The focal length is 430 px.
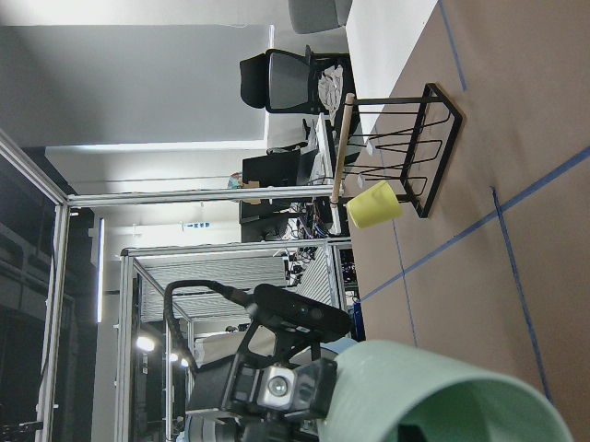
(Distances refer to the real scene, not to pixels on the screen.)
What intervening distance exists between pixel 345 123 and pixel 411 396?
23.49 inches

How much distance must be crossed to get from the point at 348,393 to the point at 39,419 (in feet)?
4.078

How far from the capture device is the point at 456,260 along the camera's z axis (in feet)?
2.432

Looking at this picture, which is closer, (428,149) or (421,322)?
(428,149)

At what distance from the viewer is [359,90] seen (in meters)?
1.582

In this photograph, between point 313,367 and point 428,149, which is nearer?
point 313,367

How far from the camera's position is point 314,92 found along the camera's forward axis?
132.35 inches

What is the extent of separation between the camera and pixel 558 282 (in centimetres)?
50.5

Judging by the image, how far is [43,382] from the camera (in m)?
1.175

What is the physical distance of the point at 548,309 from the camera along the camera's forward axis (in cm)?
52.2

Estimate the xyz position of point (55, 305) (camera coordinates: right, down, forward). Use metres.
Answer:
(-0.701, 0.250, 1.241)

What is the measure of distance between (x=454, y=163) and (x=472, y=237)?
0.133 meters

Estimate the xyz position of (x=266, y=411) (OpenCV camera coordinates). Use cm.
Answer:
(-1.8, 11.8, 26.2)

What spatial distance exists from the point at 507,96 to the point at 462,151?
0.137 metres

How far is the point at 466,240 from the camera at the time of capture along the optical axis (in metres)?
0.703

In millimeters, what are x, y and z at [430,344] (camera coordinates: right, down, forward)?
(273, 256, 869)

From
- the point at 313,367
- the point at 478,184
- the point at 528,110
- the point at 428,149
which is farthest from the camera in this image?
the point at 428,149

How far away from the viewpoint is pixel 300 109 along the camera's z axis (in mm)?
3436

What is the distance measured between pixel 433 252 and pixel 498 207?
23.1 cm

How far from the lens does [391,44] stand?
1261 millimetres

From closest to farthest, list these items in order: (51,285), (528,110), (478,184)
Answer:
(528,110), (478,184), (51,285)

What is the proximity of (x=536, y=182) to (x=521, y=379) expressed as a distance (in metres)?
0.272
